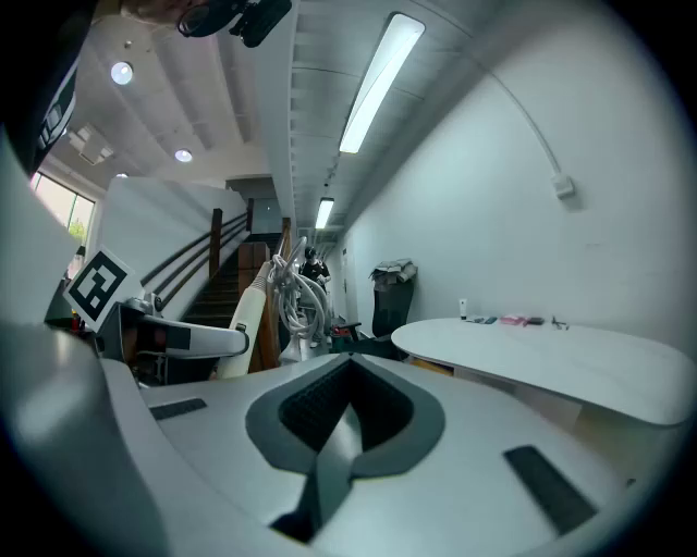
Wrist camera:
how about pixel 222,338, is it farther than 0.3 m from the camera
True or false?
false

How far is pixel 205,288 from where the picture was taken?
216.2 cm

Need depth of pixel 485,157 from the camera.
66.0 cm

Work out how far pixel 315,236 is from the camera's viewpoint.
414.3 cm

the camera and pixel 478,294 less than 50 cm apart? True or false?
false

